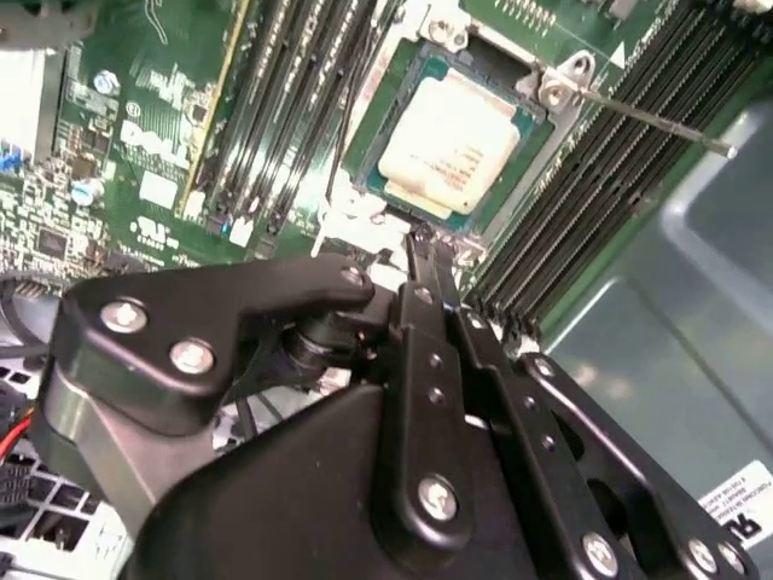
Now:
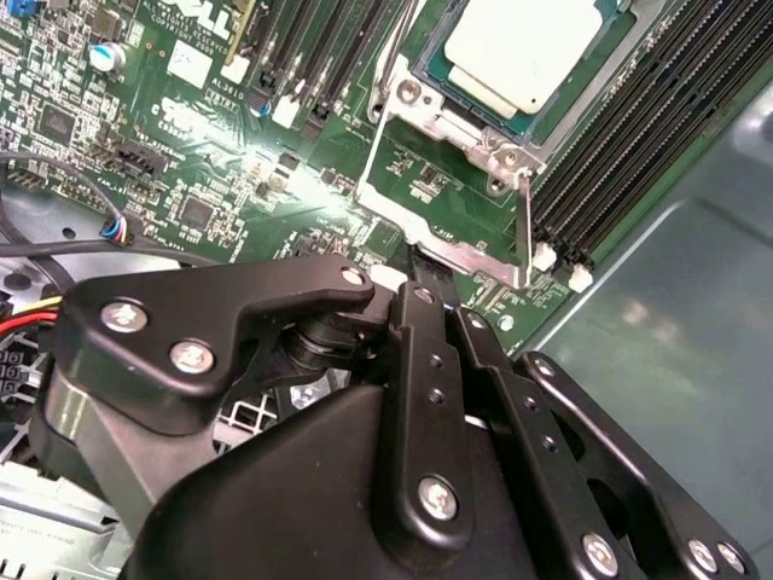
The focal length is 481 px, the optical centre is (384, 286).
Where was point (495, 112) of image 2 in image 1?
[432, 214]
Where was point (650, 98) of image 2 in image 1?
[578, 190]
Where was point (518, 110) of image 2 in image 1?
[453, 211]
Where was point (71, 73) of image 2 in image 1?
[60, 203]
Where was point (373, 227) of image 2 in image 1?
hidden
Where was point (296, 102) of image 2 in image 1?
[250, 222]
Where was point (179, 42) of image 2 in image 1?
[147, 173]
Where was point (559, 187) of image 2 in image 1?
[502, 270]
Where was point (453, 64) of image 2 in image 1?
[387, 179]
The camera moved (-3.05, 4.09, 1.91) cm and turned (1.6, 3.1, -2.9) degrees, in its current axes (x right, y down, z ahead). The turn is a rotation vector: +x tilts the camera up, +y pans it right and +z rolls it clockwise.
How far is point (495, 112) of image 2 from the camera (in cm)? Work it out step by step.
Match in image 1: (432, 214)
Lens distortion: small
Corrected for the turn = (432, 214) rotated by (-1.6, -3.1, 2.9) degrees = (409, 230)
Shift in y = 230 - 112 = 118 px
Pixels from centre = 230 - 286 = -56 px
Depth = (focal length * move down - pixels from centre * move ahead) / shift = (481 * 4.09 - (-56) * 1.91) / 118 = (1967.29 - (-106.96)) / 118 = 2074.25 / 118 = 17.6 cm
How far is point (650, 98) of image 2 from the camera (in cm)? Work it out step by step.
Match in image 1: (578, 190)
Lens distortion: small
Corrected for the turn = (578, 190) rotated by (-1.6, -3.1, 2.9) degrees = (552, 215)
Shift in y = 215 - 98 = 117 px
Pixels from centre = 215 - 286 = -71 px
Depth = (focal length * move down - pixels from centre * move ahead) / shift = (481 * 4.09 - (-71) * 1.91) / 117 = (1967.29 - (-135.61)) / 117 = 2102.9 / 117 = 18.0 cm
